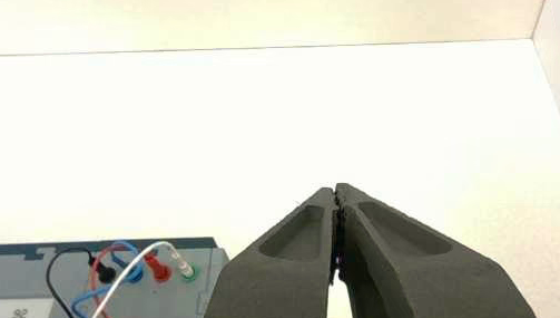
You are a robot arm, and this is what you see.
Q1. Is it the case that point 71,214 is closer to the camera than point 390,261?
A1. No.

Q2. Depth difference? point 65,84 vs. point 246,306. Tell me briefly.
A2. By about 58.6 centimeters.

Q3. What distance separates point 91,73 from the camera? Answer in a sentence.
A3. That's 66.9 centimeters.

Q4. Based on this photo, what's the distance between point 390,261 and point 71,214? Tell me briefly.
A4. Estimated: 51.6 centimeters.

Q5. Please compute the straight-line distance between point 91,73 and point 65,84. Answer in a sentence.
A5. The distance is about 3.8 centimeters.

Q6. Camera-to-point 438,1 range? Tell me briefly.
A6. Looks like 58.4 centimeters.

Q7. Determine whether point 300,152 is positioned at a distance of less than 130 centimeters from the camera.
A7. Yes.

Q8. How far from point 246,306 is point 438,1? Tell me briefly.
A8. Looks like 59.5 centimeters.

